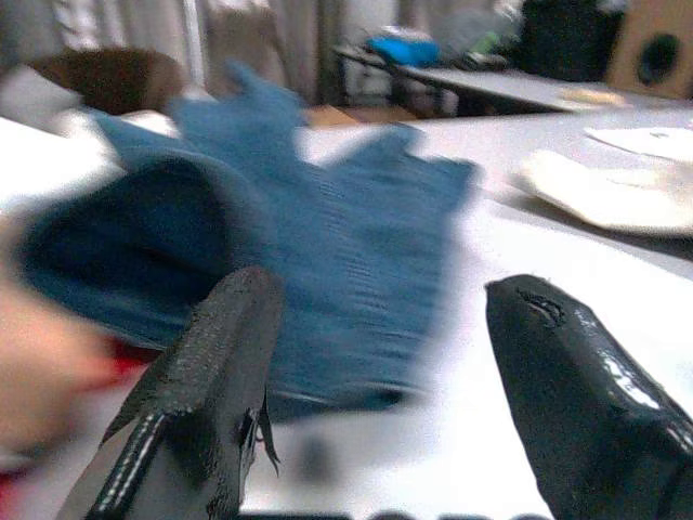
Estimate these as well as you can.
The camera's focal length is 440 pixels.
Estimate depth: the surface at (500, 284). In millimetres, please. The range from the camera to the surface at (500, 284) is 93 millimetres.
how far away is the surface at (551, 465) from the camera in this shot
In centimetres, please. In camera coordinates, the surface at (551, 465) has a depth of 7.4 centimetres.
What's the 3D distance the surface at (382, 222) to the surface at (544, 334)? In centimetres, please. The surface at (544, 334) lies at a distance from the surface at (382, 222) of about 24.1 centimetres.
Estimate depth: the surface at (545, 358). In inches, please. The distance from the camera to the surface at (545, 358) is 2.9 inches.
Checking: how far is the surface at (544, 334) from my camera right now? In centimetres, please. The surface at (544, 334) sits 7.4 centimetres from the camera.
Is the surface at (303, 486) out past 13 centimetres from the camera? yes
